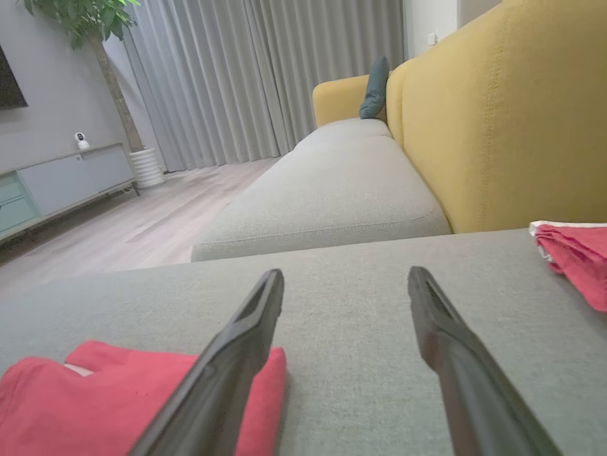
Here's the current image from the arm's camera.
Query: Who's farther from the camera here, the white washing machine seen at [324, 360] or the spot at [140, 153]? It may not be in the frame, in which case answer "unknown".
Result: unknown
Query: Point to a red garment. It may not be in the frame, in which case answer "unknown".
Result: [107, 399]
